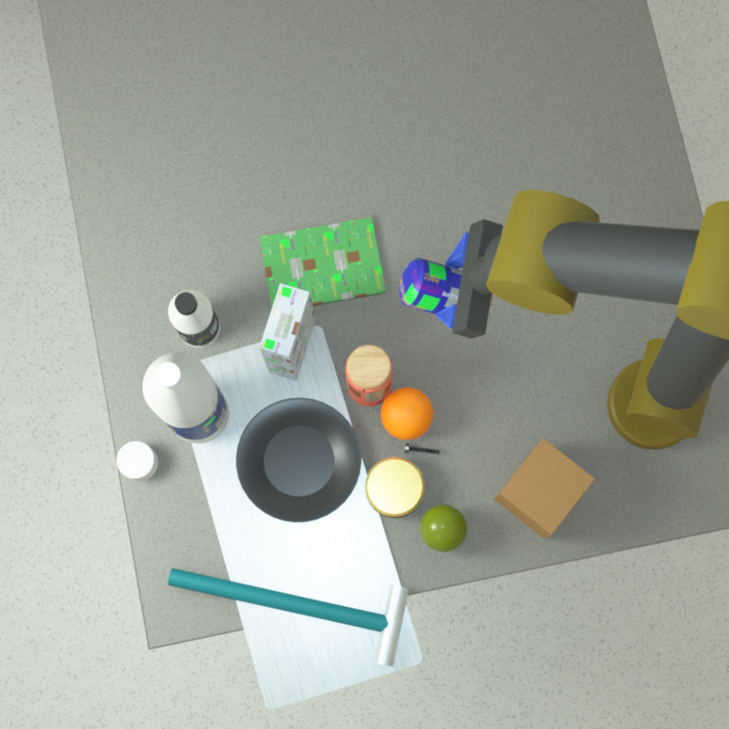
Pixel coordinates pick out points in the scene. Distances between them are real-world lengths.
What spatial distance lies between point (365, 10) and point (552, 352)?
1.993ft

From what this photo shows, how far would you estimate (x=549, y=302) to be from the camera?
1.504m

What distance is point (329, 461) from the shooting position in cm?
197.2

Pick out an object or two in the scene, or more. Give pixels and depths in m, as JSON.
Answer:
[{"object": "bottle", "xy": [194, 318], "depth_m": 1.886}, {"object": "box", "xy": [288, 332], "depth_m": 1.830}]

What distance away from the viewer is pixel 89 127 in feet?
6.822

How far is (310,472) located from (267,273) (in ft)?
0.995

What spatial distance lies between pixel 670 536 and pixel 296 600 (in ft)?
1.780

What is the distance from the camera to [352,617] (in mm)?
1908

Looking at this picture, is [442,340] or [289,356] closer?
[289,356]

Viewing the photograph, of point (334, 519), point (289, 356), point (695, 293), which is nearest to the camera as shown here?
point (695, 293)

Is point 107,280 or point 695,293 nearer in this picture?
point 695,293

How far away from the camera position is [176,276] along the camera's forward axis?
2033 mm

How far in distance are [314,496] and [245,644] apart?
98.4 cm

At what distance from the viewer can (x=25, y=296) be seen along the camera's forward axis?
2991mm

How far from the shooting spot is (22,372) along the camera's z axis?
2.958 metres

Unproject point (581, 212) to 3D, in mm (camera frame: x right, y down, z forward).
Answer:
(236, -166, 1485)

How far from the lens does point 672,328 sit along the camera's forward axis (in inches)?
61.21

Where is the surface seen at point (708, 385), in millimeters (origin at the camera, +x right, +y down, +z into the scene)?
(425, 26, 1686)
